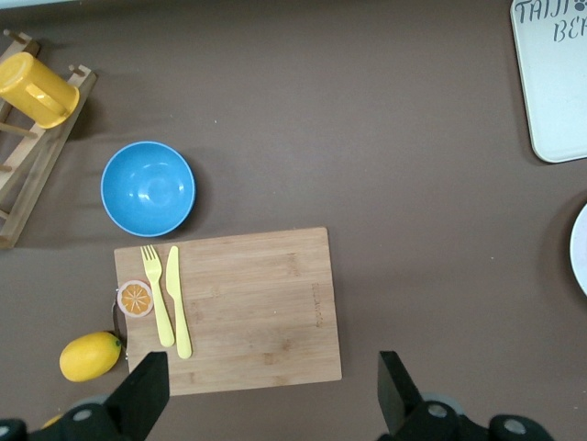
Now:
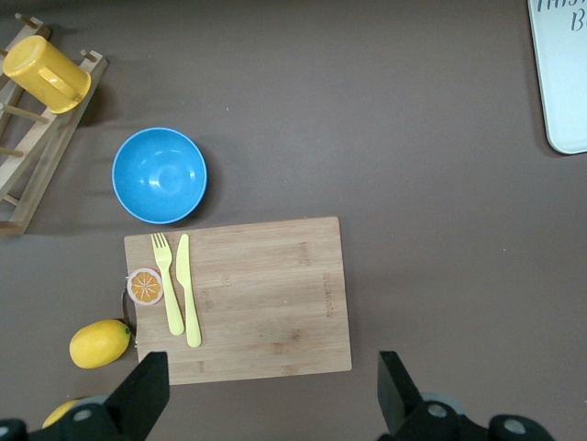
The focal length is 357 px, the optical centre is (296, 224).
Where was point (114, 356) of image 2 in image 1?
[104, 368]
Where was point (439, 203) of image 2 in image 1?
[427, 212]
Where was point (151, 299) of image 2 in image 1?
[141, 311]
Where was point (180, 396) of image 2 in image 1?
[171, 407]
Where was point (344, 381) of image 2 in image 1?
[335, 390]
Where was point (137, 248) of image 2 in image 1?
[127, 260]
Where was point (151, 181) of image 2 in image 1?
[140, 194]
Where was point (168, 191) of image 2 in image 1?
[157, 204]
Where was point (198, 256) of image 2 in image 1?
[188, 268]
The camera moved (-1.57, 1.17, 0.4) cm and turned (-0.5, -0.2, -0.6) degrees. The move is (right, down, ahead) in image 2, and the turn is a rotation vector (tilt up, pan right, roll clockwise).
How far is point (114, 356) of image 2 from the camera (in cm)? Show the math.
In image 1: (104, 368)
Lens distortion: small
With the camera's turn undone = (104, 368) rotated by (0.5, 0.2, 0.6) degrees = (105, 362)
Disparity in x = 105 − 114 = -9 px, too small to triangulate
Estimated depth ≈ 52.3 cm
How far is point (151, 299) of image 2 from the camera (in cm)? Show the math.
In image 1: (141, 311)
Lens distortion: small
With the camera's turn undone = (141, 311) rotated by (0.5, 0.2, 0.6) degrees = (142, 306)
Disparity in x = 142 − 151 = -9 px, too small to triangulate
Estimated depth ≈ 54.0 cm
